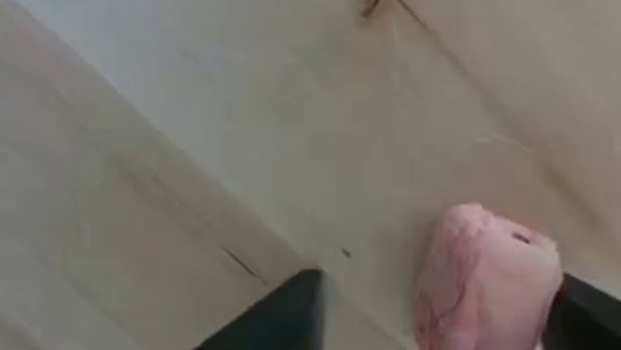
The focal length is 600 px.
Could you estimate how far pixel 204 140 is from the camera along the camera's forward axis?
10.6 centimetres

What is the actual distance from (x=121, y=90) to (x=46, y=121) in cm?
1.4

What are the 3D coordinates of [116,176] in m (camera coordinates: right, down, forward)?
(-0.033, 0.000, 0.108)

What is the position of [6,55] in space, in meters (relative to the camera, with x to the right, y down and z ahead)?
(-0.049, -0.019, 0.105)

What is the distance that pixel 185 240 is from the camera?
109 millimetres

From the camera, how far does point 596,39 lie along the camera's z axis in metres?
0.099

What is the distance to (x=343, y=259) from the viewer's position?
108mm

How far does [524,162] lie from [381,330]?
4.1 centimetres

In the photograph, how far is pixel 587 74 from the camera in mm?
100

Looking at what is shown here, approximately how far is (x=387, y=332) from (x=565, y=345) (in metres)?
0.033

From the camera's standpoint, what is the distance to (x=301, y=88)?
0.104 m

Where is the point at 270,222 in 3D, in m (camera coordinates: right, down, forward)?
(-0.007, 0.008, 0.108)

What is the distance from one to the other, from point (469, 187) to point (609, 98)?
0.097ft

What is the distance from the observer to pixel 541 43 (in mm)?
100

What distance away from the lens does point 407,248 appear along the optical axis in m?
0.107

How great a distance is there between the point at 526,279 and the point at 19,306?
8.8cm

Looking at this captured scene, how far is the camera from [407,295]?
4.28 inches
